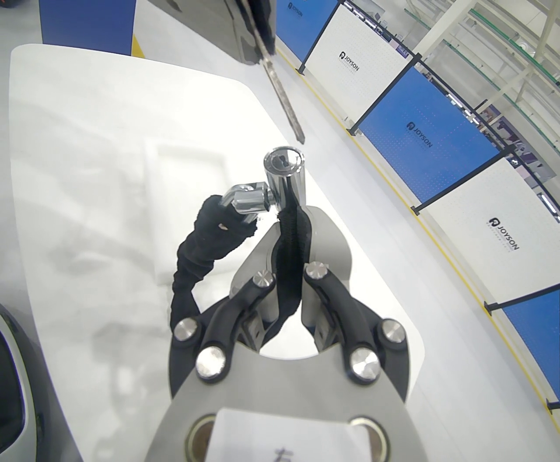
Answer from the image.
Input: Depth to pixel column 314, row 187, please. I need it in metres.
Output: 0.62
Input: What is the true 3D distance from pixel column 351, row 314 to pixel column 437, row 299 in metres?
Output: 2.39
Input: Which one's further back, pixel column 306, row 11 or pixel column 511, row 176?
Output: pixel column 306, row 11
